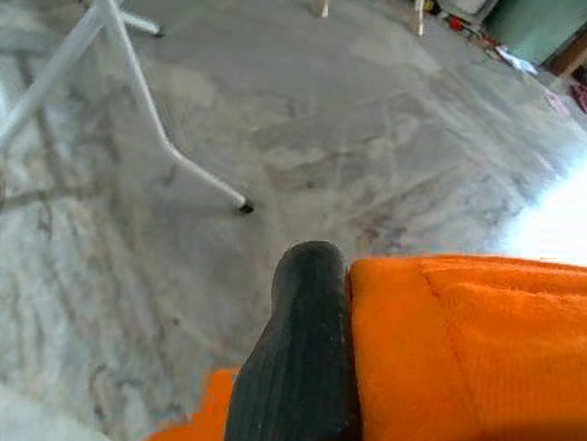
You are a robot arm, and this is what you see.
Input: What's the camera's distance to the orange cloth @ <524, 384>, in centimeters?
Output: 5.8
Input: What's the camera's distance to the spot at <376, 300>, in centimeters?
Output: 7.2
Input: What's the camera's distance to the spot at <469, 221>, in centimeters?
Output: 134.1
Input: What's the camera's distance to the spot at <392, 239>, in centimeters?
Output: 114.9
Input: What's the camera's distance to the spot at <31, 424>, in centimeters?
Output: 63.2
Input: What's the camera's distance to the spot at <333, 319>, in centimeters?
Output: 6.5
